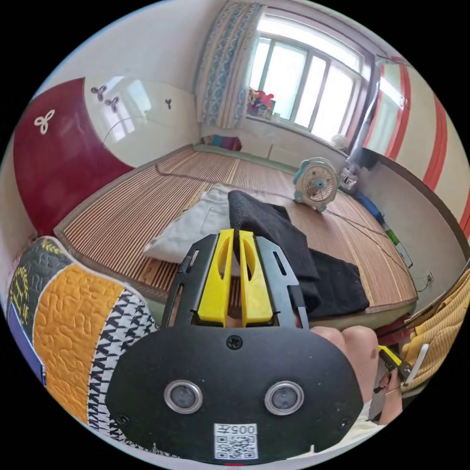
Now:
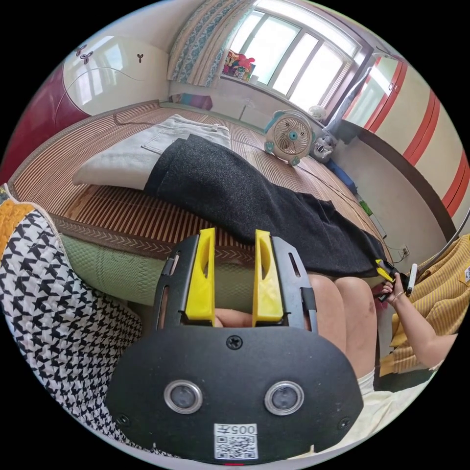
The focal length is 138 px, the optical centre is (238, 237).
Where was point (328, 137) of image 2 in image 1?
[352, 166]
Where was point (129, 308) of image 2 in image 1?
hidden
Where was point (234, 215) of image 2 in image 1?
hidden
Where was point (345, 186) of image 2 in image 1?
[372, 216]
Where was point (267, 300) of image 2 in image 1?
moved
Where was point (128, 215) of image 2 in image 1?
hidden
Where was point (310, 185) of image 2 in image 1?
[336, 231]
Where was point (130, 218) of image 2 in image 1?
hidden
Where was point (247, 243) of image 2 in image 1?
hidden
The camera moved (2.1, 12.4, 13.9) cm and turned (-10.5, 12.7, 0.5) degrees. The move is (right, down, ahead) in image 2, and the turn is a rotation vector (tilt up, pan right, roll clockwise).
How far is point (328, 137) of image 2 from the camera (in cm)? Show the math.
Same point in image 1: (352, 166)
Lens distortion: too large to triangulate
Depth ≈ 140.0 cm
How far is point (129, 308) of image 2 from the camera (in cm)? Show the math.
Same point in image 1: hidden, so can't triangulate
Depth ≈ 36.0 cm
